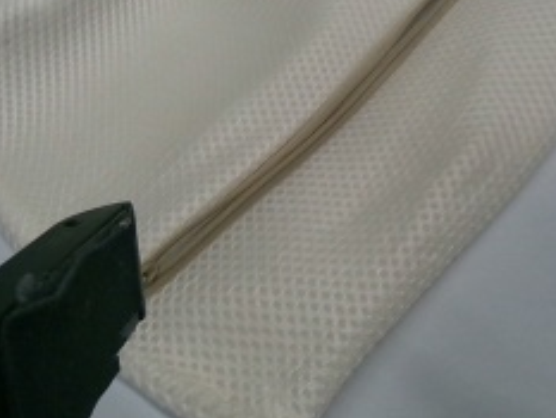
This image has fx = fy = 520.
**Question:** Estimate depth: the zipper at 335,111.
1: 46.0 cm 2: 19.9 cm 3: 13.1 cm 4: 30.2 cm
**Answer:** 2

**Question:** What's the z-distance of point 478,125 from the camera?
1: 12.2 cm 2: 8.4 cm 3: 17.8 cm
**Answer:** 3

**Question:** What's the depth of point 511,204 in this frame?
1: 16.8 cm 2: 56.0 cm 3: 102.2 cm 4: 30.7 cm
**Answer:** 1

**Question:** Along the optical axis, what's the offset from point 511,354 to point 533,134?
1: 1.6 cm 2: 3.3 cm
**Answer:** 2

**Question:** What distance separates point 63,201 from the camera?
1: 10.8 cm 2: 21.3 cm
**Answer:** 2

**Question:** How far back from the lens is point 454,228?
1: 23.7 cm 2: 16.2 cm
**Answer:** 2

